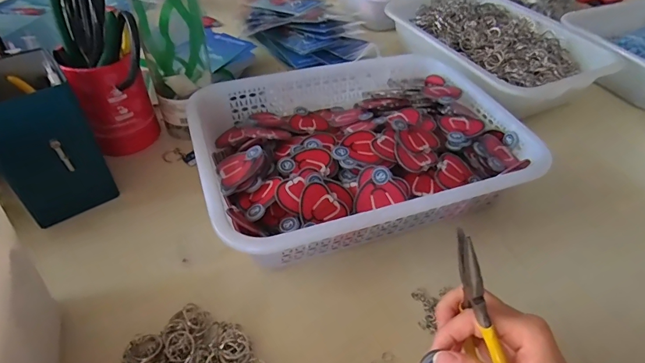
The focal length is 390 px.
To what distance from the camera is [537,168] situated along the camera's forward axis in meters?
0.40

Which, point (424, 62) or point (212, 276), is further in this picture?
point (424, 62)

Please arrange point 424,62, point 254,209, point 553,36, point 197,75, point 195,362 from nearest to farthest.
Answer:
point 195,362 → point 254,209 → point 197,75 → point 424,62 → point 553,36

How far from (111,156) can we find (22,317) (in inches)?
11.08

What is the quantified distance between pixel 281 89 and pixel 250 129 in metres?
0.09

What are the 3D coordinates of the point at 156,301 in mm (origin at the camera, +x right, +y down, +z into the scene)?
(-155, 112, 369)

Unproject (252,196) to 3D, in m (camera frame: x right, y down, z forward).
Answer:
(-0.068, 0.015, 0.386)

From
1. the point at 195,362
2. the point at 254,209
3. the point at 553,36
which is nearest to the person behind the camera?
the point at 195,362

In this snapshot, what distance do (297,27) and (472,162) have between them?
41.9 centimetres

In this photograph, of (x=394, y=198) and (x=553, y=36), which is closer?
(x=394, y=198)

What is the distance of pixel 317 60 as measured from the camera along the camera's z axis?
0.67 m

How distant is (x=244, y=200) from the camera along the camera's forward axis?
1.269 ft

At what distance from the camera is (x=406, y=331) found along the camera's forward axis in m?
0.36

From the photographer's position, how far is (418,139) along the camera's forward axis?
0.43m

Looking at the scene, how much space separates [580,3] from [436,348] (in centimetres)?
104.8

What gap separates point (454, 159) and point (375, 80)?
0.644 ft

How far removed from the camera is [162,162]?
506 millimetres

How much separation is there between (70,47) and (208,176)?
249 millimetres

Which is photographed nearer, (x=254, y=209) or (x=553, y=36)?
(x=254, y=209)

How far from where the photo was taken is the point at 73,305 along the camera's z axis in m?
0.35

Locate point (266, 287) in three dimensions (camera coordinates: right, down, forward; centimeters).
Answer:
(-5.3, 10.1, 37.8)

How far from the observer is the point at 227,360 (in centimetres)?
32.4

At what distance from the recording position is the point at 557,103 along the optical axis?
1.943 feet
